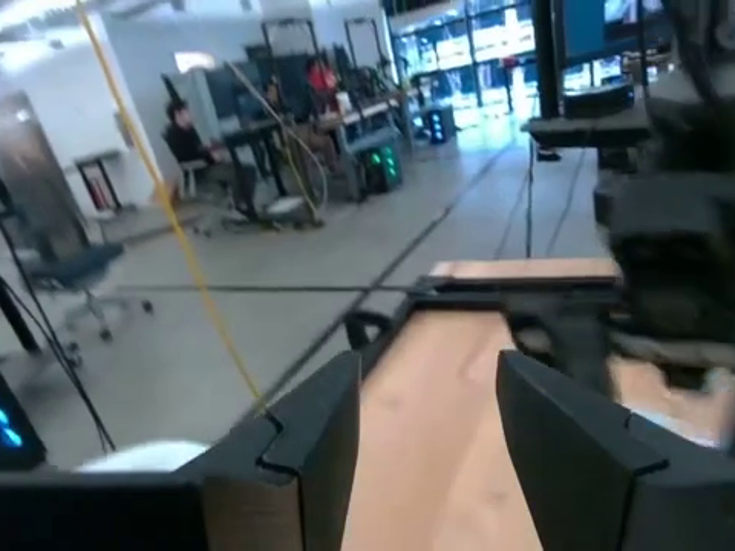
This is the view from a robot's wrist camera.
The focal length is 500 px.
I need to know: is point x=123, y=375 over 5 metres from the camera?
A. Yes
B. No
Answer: B
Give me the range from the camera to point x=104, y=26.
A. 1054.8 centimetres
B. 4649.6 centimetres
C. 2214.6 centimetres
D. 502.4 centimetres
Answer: D
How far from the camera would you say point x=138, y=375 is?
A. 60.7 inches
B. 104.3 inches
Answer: B
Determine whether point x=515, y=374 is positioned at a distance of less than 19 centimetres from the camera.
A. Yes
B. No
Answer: A
